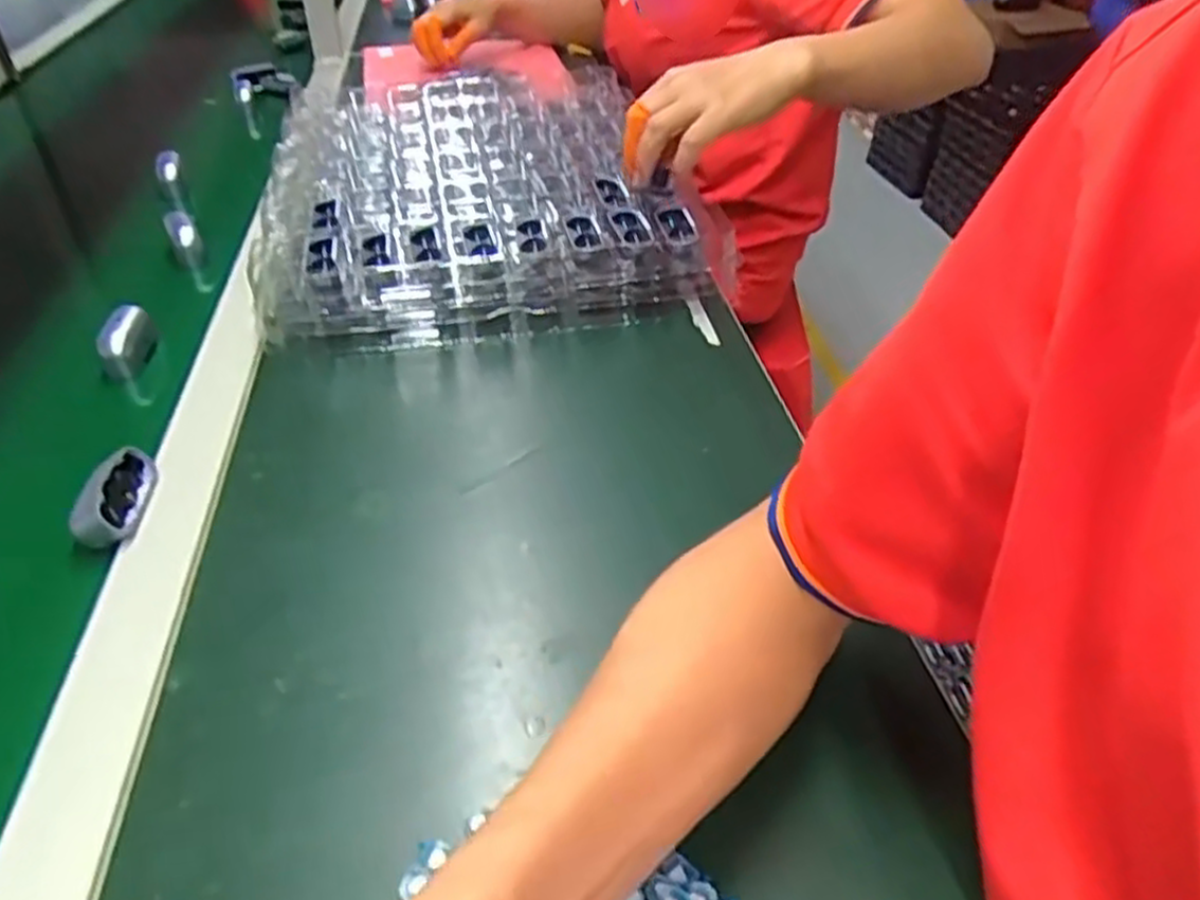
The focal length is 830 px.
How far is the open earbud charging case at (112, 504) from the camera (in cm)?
45.1
